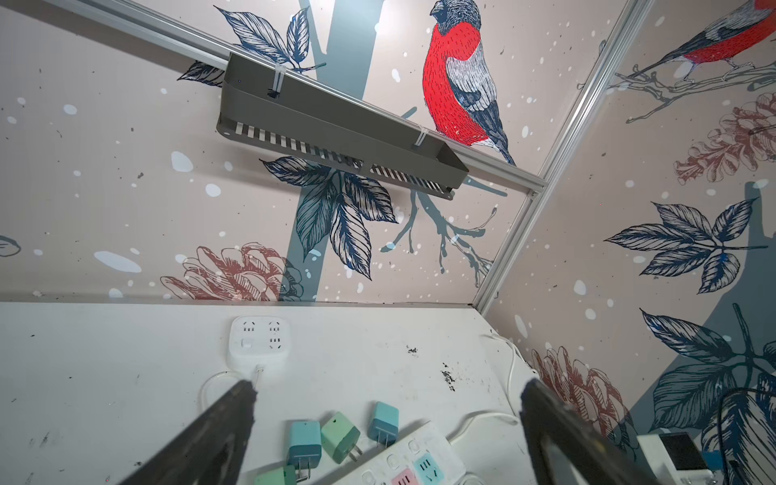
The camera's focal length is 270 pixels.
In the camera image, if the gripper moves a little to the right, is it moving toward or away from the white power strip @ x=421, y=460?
Toward
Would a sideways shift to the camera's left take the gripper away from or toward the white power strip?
Away from
